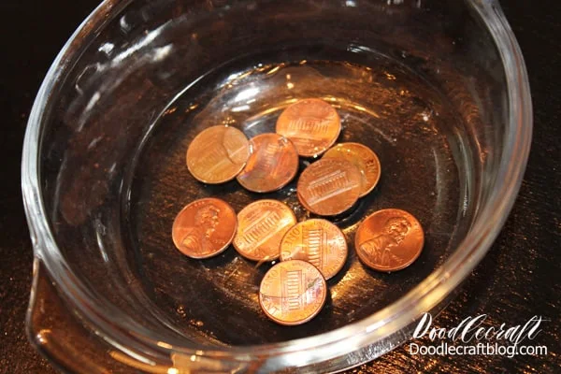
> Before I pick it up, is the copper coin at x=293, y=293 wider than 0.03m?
no
